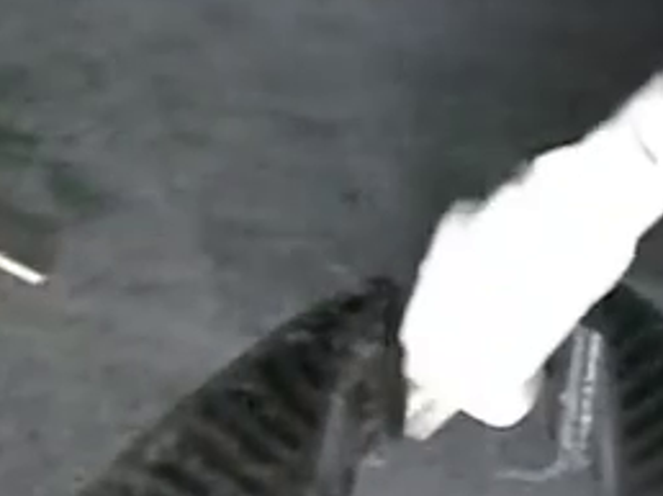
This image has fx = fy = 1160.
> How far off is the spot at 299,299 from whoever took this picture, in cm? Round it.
About 15 centimeters
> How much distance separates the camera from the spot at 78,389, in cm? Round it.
About 17 centimeters
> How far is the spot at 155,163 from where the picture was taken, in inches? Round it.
About 5 inches
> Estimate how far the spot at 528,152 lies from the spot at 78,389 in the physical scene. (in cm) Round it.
About 8 centimeters
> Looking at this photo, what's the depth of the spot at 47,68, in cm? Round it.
About 12 centimeters
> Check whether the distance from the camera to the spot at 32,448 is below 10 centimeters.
No
